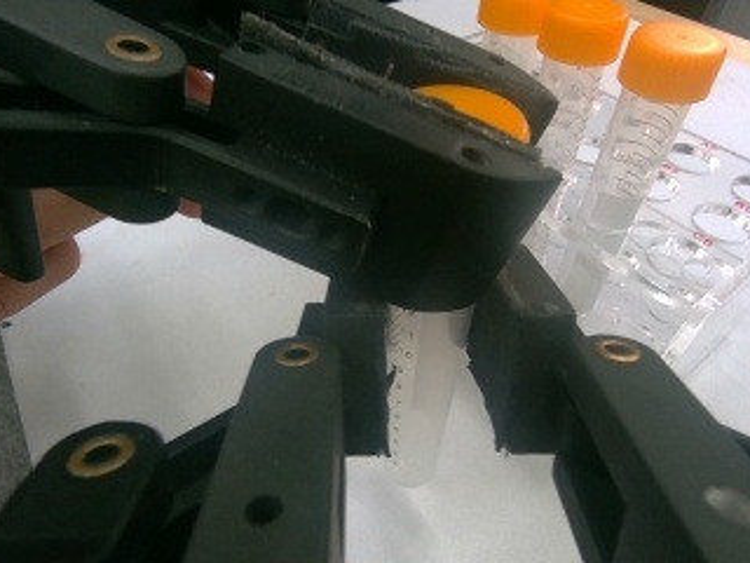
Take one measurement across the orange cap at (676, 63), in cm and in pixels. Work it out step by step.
True size ≈ 2.0 cm
Edges: (627, 47), (716, 76)
Size in pixels = sqrt((716 - 627)^2 + (76 - 47)^2) = 94 px
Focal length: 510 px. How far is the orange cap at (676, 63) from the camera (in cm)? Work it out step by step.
Distance from the camera = focal length * true size / size in pixels = 510 * 2.0 / 94 = 10.9 cm
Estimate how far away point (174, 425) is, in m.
0.18
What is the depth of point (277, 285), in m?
0.23
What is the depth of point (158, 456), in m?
0.06
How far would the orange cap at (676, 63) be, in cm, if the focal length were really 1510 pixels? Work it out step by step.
Distance from the camera = focal length * true size / size in pixels = 1510 * 2.0 / 94 = 32.1 cm
